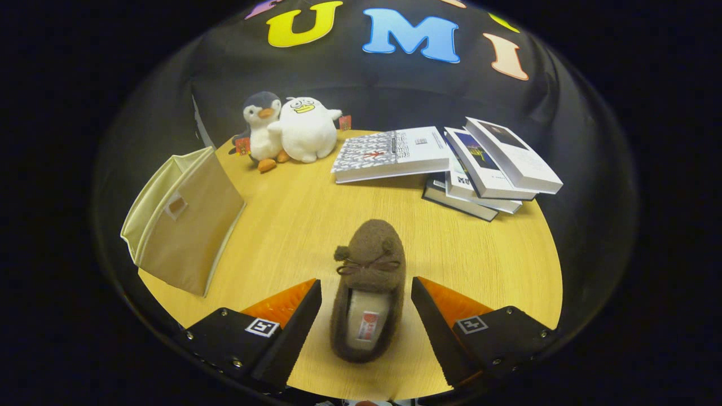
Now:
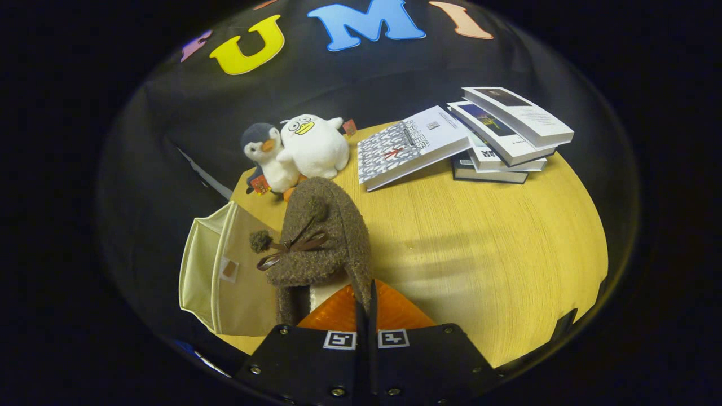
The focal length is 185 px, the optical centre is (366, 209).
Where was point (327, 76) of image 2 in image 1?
[350, 72]
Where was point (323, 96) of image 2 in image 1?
[336, 89]
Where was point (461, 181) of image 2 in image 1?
[428, 201]
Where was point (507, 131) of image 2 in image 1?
[491, 165]
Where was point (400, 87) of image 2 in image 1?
[411, 103]
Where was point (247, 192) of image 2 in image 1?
[230, 152]
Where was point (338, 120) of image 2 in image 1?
[337, 113]
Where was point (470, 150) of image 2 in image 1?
[447, 173]
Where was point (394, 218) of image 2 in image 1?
[348, 214]
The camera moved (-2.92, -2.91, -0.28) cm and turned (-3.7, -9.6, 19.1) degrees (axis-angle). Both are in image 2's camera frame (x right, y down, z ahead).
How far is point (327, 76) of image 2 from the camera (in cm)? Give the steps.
Same point in image 1: (350, 72)
Lens distortion: too large to triangulate
Depth ≈ 48.7 cm
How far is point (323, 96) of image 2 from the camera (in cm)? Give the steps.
Same point in image 1: (336, 89)
Lens distortion: too large to triangulate
Depth ≈ 55.7 cm
